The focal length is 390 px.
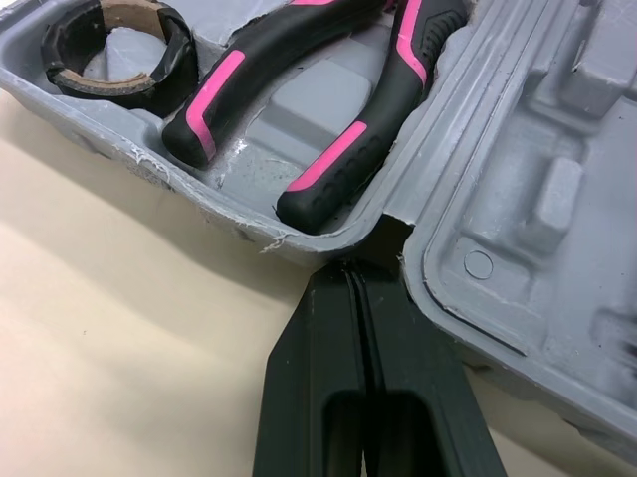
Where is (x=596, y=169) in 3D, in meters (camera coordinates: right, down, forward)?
(0.079, -0.021, 0.107)

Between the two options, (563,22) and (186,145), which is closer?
(186,145)

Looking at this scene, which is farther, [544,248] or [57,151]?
[57,151]

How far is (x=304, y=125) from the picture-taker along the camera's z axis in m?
0.10

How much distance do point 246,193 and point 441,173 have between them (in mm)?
47

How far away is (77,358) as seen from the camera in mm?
93

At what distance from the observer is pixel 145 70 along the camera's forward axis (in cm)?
10.6

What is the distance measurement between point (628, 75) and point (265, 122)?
0.10m

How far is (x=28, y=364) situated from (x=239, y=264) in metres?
0.06

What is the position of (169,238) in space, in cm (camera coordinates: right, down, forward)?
(-4.0, -0.1, 10.4)

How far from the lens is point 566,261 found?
9.6 cm

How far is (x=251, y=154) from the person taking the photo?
0.10 m

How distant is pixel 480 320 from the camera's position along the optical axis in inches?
2.95

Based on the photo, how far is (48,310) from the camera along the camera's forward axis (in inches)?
3.85

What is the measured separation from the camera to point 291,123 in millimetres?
105

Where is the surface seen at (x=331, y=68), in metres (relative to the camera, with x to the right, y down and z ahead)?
(0.004, -0.051, 0.111)

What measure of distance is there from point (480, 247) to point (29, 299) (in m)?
0.11

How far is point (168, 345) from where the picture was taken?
0.09 metres

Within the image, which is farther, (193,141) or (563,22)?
(563,22)

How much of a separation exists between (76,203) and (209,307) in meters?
0.05

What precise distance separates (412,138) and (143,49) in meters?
0.08
